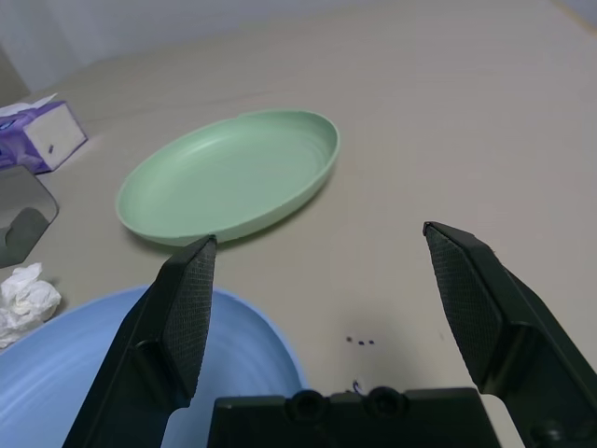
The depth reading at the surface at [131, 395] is 0.075 meters.
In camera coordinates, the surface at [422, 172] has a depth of 0.279 meters.
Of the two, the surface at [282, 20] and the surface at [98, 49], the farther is the surface at [98, 49].
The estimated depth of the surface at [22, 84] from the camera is 1.261 meters.
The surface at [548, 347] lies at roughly 0.071 meters from the camera.
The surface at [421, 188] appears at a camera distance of 0.264 meters.
